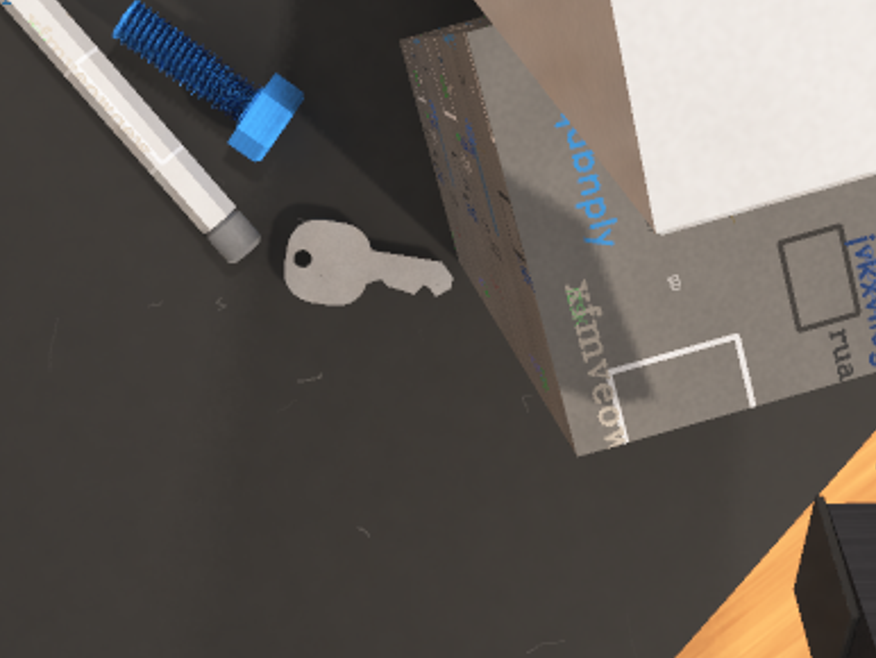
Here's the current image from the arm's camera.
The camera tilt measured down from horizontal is 78°.
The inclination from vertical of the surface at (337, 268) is 90°.
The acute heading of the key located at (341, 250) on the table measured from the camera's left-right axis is 10°.
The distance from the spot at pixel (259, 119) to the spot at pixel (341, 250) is 1.4 inches.
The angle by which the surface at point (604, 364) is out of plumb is 90°.
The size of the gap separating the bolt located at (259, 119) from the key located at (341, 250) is 0.7 inches.
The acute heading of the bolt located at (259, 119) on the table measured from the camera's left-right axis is 36°.
